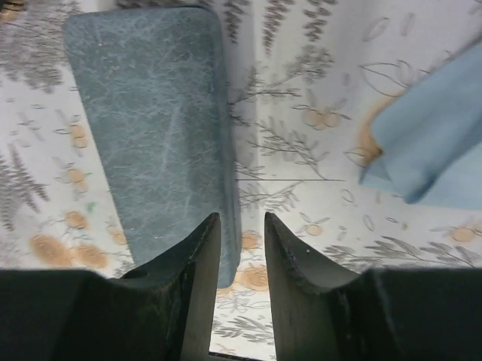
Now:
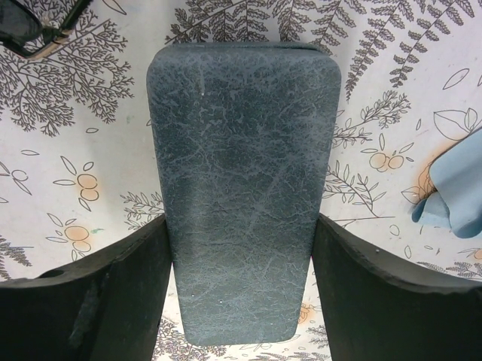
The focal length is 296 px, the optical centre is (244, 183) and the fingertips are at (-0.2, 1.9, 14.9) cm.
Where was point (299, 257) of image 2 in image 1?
[213, 198]
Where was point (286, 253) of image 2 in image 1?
[200, 192]
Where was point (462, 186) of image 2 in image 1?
[403, 146]
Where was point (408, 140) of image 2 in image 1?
[340, 96]
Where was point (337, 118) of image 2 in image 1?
[261, 74]
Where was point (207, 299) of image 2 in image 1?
[145, 234]
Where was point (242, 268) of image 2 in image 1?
[166, 205]
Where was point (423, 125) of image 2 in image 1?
[352, 81]
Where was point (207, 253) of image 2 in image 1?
[135, 188]
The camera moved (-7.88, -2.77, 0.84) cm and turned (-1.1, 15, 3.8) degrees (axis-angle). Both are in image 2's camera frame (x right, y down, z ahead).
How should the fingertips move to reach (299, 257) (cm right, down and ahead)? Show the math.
In image 1: (213, 198)
Lens distortion: small
With the camera's turn undone = (213, 198) rotated by (1.1, -15, -3.8) degrees = (132, 198)
Disparity in x = 132 - 299 = -167 px
Pixels from centre = 132 - 244 = -112 px
Depth = (focal length * move right - pixels from centre * move ahead) / disparity = (296 * (-7.88) - (-112) * 0.84) / (-167) = (-2332.48 - (-94.08)) / (-167) = -2238.4 / (-167) = 13.4 cm
Right of the camera = (x - centre x) * depth / focal length = (299 - 244) * 13.4 / 296 = 2.5 cm
Down from the camera = (y - centre y) * depth / focal length = (257 - 183) * 13.4 / 296 = 3.4 cm
Offset = (right, down, depth) - fingertips = (2.5, 3.4, 13.4) - (-0.2, 1.9, 14.9) = (2.7, 1.5, -1.5) cm
If I closed now, would that point be between the fingertips? maybe
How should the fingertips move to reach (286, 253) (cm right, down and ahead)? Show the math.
In image 1: (200, 192)
Lens distortion: small
With the camera's turn undone = (200, 192) rotated by (1.1, -15, -3.8) degrees = (116, 193)
Disparity in x = 116 - 286 = -170 px
Pixels from centre = 116 - 244 = -128 px
Depth = (focal length * move right - pixels from centre * move ahead) / disparity = (296 * (-7.88) - (-128) * 0.84) / (-170) = (-2332.48 - (-107.52)) / (-170) = -2224.96 / (-170) = 13.1 cm
Right of the camera = (x - centre x) * depth / focal length = (286 - 244) * 13.1 / 296 = 1.9 cm
Down from the camera = (y - centre y) * depth / focal length = (253 - 183) * 13.1 / 296 = 3.1 cm
Offset = (right, down, depth) - fingertips = (1.9, 3.1, 13.1) - (-0.2, 1.9, 14.9) = (2.1, 1.2, -1.8) cm
If I closed now, would that point be between the fingertips? maybe
